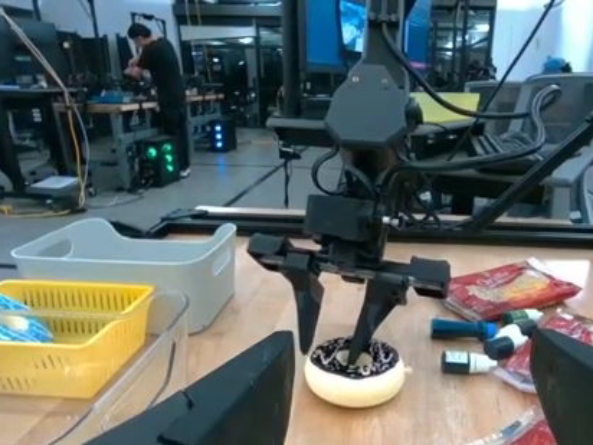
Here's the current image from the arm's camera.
depth from camera for the yellow basket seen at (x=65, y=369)
about 36.2 cm
Is the doughnut seen at (x=361, y=386) left or right of the gripper, and by how much?
left by 1.6 cm
does the tool need to go right to center on the yellow basket
Yes or no?
no
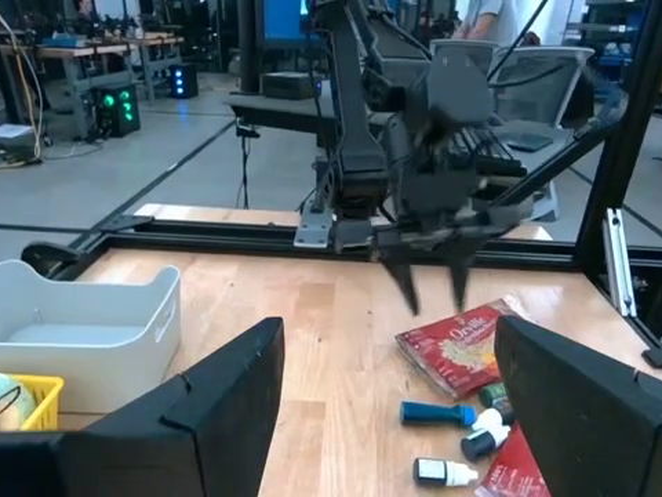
depth from camera for the yellow basket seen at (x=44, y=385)
about 35.3 cm
Is the yellow basket left or right of the gripper, and by how much?
left by 25.2 cm
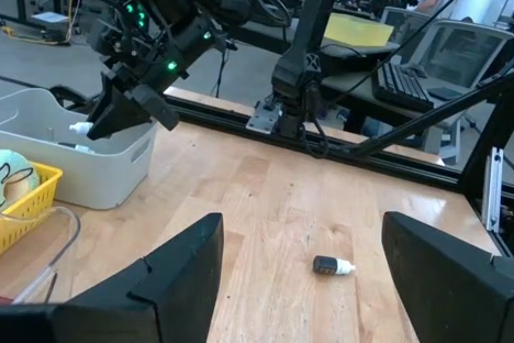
depth from camera for the small bottle seen at (x=327, y=266)
about 41.1 cm
Is the small bottle seen at (x=327, y=266) left or right of the gripper, and by how much?
right by 5.7 cm
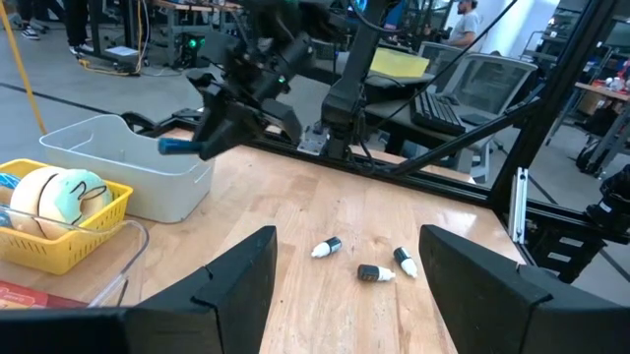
depth from camera for the yellow basket seen at (x=51, y=256)
about 31.1 cm
Is the yellow basket seen at (x=51, y=256) left or right of the gripper, and by how much?
left by 27.3 cm
